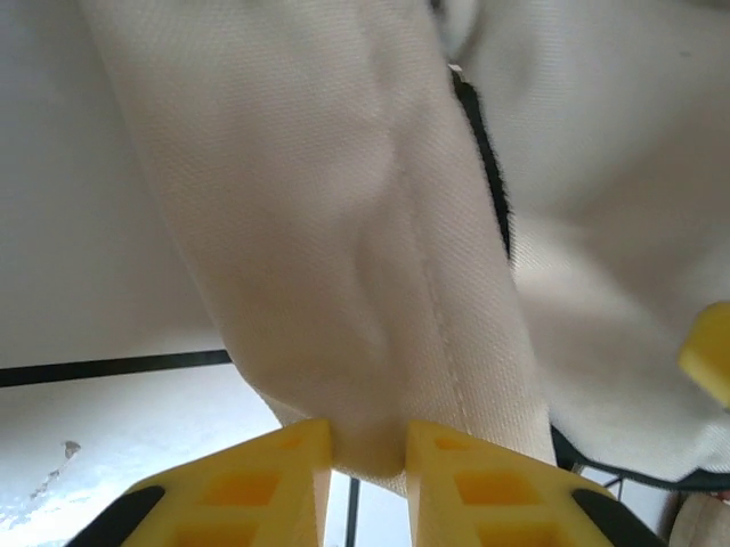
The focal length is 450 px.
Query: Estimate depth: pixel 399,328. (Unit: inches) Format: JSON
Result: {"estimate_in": 3.5}
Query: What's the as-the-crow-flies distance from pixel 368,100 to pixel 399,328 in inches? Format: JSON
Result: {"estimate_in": 1.7}
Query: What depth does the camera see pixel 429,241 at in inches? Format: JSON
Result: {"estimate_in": 3.3}
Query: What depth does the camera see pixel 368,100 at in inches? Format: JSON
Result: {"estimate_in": 3.3}
